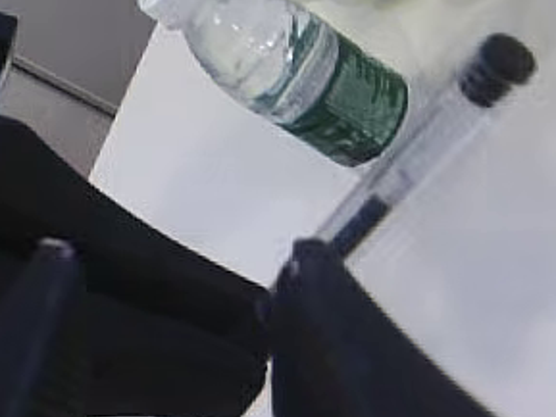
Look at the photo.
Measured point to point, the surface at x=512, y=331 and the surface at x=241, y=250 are 22 cm apart.
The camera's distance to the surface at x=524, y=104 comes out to 49 cm.
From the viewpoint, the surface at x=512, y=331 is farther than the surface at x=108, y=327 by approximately 25 cm.
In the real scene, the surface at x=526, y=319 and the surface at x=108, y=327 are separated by 29 cm, point to point.
